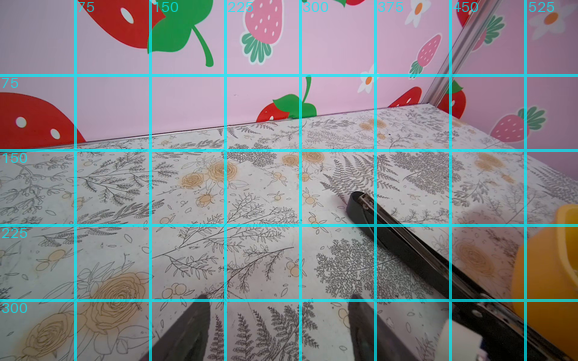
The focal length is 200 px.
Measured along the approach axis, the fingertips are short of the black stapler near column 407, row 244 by 9.6 cm.
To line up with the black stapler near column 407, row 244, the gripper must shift right.
